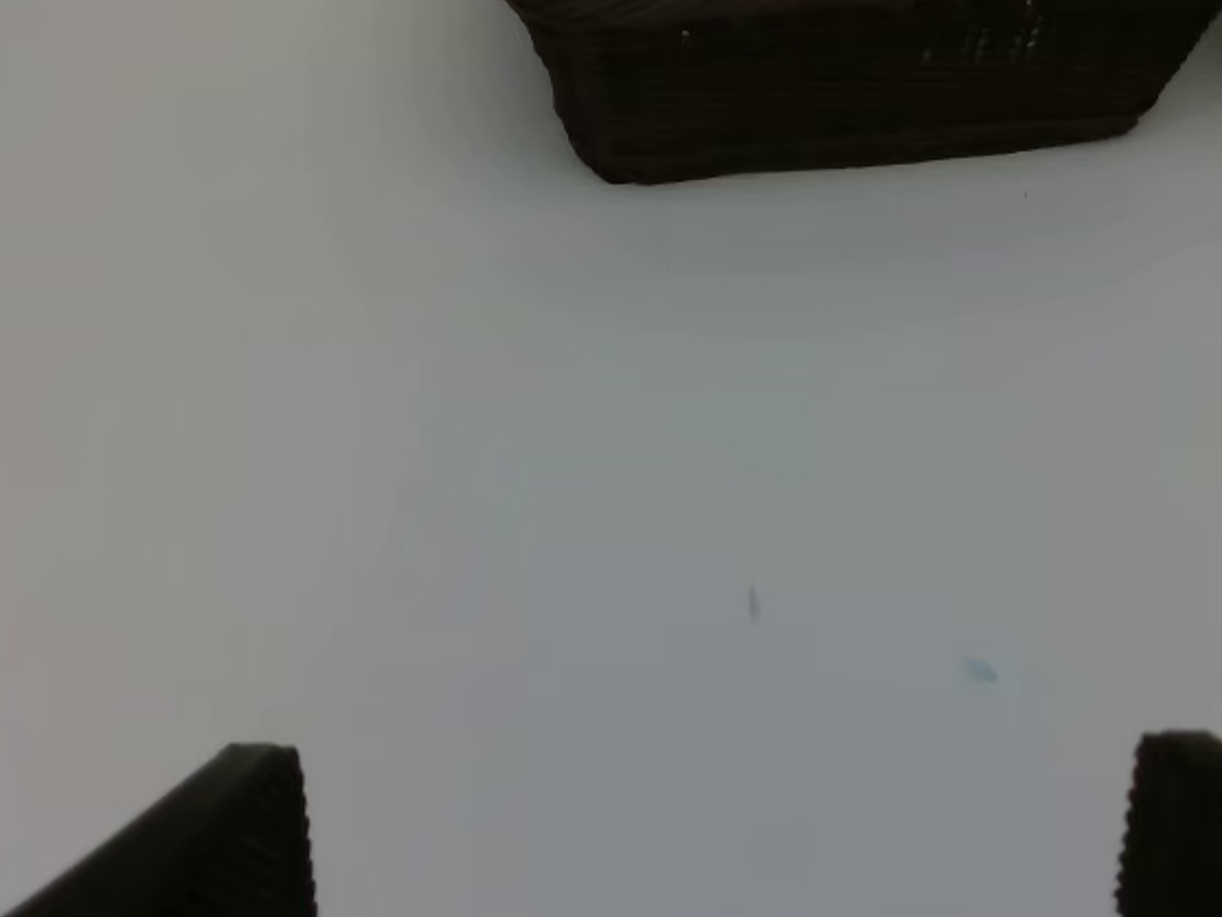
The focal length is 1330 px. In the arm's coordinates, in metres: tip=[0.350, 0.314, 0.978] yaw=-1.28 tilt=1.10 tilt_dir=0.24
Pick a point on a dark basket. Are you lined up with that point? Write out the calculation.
Dark basket: pixel (845, 77)
Spot straight below the gripper: below the image
Error right in the image ~ 0.062 m
Error up in the image ~ 0.300 m
Image right, in the arm's axes = (cos(yaw), sin(yaw)) = (cos(-1.28), sin(-1.28)) = (0.287, -0.958)
Image up, in the arm's axes = (-sin(yaw), cos(yaw)) = (0.958, 0.287)
Move = error right * image right + error up * image up = 0.062 * (0.287, -0.958) + 0.300 * (0.958, 0.287) = (0.305, 0.027) m
New position = tip + move = (0.350, 0.314) + (0.305, 0.027) = (0.655, 0.341) m
Length of the move = sqrt(0.305**2 + 0.027**2) = 0.306 m
Lined up (within 0.02 m)? 0.306 >= 0.02, so no
